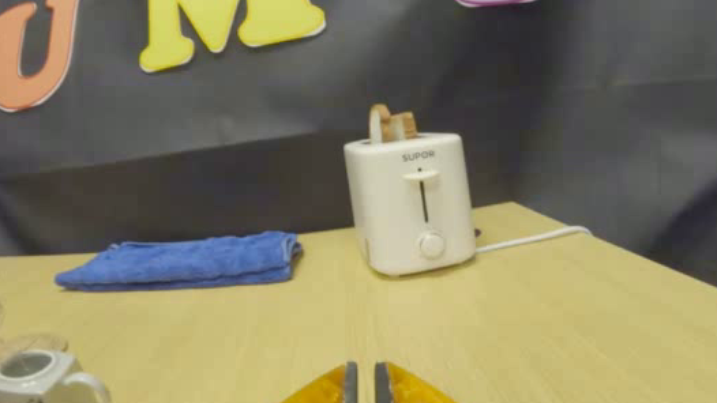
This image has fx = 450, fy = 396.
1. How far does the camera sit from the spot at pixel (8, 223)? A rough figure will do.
78 centimeters.
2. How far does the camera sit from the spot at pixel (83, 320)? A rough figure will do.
43 centimeters.
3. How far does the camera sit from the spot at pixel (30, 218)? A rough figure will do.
77 centimeters.
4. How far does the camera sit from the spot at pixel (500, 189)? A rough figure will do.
74 centimeters.
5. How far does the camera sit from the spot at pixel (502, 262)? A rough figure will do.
49 centimeters.
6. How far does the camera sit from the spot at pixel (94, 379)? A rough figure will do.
20 centimeters.
